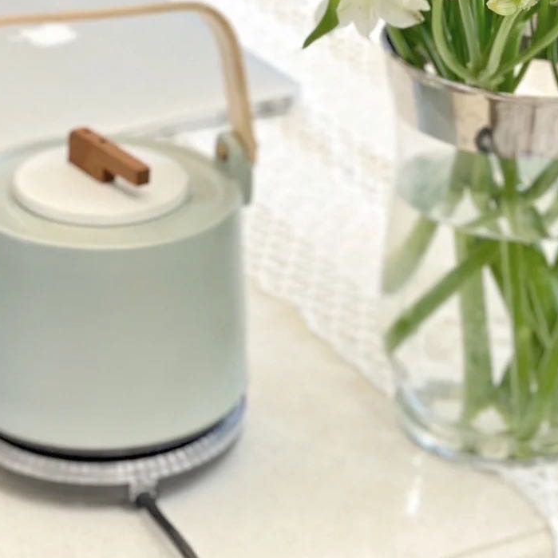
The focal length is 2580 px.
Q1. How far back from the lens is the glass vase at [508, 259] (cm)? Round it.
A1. Approx. 134 cm

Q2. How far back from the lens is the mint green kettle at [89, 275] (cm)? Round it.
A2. Approx. 130 cm

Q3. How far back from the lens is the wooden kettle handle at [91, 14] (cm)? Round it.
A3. Approx. 140 cm

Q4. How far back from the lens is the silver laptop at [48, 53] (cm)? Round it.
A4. Approx. 185 cm

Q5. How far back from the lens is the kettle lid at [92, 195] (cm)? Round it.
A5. Approx. 134 cm

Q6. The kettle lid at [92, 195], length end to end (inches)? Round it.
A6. Approx. 4 in

